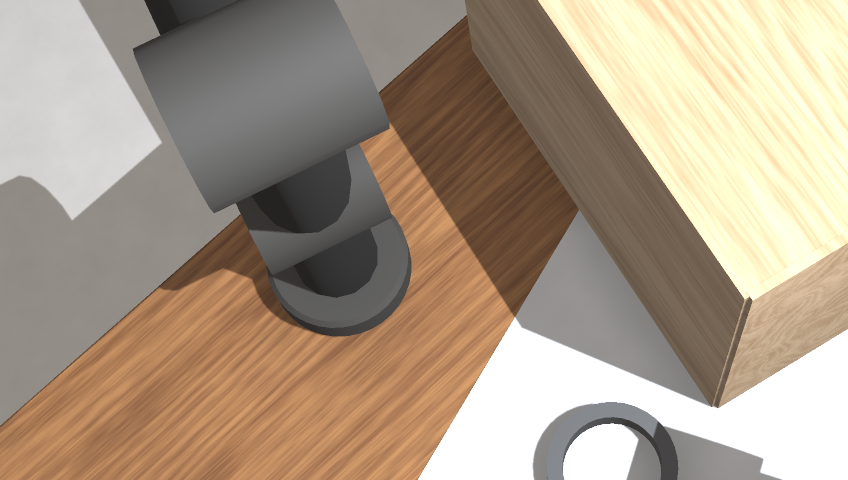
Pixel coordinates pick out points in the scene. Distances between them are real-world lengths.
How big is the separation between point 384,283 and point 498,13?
0.782ft

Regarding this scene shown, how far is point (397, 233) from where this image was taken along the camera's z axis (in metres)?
1.38

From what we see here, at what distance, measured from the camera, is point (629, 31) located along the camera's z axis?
3.686ft

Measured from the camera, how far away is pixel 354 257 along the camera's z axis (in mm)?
1306

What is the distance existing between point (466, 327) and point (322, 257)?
0.557ft

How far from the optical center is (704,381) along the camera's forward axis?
1321 millimetres

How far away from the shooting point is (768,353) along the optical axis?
1257mm

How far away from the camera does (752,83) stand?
3.624ft

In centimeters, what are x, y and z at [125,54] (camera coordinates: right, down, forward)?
(-37.6, -23.4, 217.9)

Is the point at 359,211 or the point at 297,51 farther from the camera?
the point at 359,211

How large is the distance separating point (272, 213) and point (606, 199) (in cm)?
29.5

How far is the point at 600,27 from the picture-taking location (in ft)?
3.69

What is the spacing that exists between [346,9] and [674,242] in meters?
1.09

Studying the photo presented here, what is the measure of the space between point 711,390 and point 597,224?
0.529ft

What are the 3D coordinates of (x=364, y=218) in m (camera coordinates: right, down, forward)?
(-0.042, -0.015, 1.212)

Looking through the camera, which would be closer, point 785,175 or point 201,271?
point 785,175

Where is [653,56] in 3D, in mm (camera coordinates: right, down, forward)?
(148, -118, 1117)

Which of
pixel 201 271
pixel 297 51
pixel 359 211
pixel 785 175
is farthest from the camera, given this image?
pixel 201 271

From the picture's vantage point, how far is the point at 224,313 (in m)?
1.41

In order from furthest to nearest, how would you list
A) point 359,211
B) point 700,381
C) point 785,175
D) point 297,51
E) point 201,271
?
point 201,271
point 700,381
point 359,211
point 785,175
point 297,51

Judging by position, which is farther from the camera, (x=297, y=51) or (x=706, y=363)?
(x=706, y=363)

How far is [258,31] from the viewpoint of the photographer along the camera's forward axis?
79.5 centimetres

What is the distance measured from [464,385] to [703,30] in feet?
1.27
